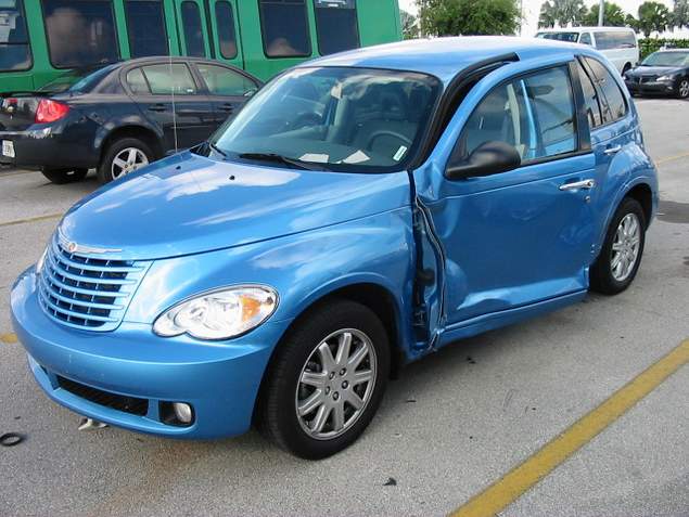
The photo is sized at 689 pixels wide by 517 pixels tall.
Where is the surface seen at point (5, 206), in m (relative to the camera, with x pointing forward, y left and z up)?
(8.33, 3.79, 0.58)

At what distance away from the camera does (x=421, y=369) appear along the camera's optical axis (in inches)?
161

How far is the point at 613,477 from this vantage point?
309 cm

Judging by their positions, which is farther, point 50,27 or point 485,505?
point 50,27

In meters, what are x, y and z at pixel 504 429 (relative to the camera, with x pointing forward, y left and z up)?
(3.47, -0.74, -0.80)

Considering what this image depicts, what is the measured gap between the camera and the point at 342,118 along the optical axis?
391 cm

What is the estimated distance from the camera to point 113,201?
11.2ft

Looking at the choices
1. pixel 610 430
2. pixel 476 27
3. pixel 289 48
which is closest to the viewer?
pixel 610 430

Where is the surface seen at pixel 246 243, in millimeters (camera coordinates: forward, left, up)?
(2904, 381, 59)

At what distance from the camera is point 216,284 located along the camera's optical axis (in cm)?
279

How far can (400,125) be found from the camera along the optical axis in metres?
3.72

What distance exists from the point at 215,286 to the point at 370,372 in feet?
2.89

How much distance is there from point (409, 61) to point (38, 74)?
8594 millimetres

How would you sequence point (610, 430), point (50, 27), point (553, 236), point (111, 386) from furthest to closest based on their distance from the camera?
point (50, 27)
point (553, 236)
point (610, 430)
point (111, 386)

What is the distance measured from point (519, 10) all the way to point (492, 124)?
35.1 metres

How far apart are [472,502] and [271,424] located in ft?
2.79

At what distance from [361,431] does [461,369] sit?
956mm

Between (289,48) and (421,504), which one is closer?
(421,504)

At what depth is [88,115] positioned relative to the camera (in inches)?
332

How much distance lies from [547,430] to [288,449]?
1237mm

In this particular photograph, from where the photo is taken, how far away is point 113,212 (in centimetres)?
325

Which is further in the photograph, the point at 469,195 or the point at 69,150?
the point at 69,150

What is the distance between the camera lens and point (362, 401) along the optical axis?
130 inches
